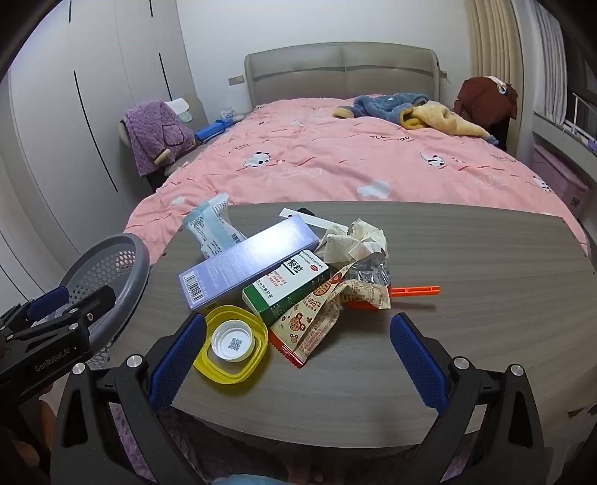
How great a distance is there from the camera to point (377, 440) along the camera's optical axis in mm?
121

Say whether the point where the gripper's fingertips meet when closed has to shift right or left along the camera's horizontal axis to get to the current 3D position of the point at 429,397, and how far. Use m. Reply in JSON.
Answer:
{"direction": "right", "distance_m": 0.048}

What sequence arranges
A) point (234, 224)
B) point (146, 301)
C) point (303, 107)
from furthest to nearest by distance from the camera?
point (303, 107)
point (234, 224)
point (146, 301)

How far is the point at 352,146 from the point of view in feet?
2.195

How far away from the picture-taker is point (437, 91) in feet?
4.943

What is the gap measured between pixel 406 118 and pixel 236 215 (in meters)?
1.011

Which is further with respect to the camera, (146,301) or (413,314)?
(146,301)

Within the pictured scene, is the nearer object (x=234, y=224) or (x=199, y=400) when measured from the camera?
(x=199, y=400)

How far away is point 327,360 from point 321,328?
1.20 inches

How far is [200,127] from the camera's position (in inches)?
65.43

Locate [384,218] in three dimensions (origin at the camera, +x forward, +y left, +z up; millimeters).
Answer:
(297, -117, 43)

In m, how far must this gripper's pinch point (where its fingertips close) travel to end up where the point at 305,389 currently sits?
0.084

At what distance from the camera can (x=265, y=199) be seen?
0.532 meters

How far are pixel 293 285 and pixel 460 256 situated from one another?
0.206 m

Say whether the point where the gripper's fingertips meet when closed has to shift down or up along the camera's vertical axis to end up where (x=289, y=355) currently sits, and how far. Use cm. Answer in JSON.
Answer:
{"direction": "down", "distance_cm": 5.5}

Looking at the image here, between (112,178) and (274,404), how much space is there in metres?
1.683

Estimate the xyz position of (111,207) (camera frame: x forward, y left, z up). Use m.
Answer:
(1.130, 1.259, 0.286)

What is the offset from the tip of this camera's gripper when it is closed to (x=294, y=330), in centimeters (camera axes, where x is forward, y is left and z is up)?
(5.6, 0.5, -3.1)

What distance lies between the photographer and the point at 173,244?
1.073 feet

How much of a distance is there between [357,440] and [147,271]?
332mm

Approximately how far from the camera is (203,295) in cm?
20.7

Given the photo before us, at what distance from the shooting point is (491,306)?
0.175 metres

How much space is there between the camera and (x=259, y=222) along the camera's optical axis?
33.0cm

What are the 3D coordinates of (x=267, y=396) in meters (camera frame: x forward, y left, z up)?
(0.161, 0.026, -0.121)

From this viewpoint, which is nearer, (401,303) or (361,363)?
(361,363)

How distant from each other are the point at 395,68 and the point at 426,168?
182.1cm

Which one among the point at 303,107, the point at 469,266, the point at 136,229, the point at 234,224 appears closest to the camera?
the point at 469,266
